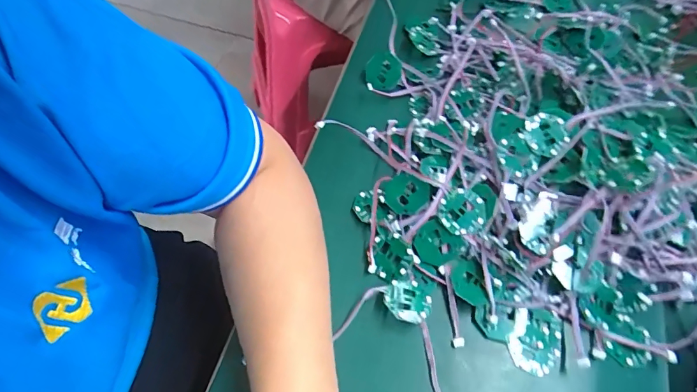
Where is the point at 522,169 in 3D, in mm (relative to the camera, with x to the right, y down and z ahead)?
(136, -21, 334)

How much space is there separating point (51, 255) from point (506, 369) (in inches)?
11.03

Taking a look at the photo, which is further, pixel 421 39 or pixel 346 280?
pixel 421 39

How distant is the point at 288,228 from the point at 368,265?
7.4 centimetres

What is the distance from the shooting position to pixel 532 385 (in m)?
0.29

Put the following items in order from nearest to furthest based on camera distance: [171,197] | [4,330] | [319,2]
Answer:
[4,330] → [171,197] → [319,2]

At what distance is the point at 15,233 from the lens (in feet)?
0.57

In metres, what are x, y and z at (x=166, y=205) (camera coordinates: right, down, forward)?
(-0.108, 0.006, 0.253)

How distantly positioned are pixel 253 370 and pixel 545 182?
25.0cm

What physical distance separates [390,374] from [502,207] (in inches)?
5.88

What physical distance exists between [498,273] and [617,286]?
0.280ft

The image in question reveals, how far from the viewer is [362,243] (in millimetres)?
341

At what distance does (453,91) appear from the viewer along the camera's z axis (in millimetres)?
386

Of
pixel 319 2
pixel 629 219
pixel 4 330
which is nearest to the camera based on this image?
pixel 4 330

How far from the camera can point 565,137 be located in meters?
0.33

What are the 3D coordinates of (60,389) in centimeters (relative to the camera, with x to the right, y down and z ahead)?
(-13.2, 8.8, 19.5)

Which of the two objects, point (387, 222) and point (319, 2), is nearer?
point (387, 222)

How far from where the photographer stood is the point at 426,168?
0.36 metres

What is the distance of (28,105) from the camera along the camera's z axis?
0.520 feet

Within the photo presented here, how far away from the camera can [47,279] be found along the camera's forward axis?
0.630 ft

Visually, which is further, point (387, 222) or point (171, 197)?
point (387, 222)

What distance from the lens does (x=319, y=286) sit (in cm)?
27.9

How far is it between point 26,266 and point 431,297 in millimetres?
243
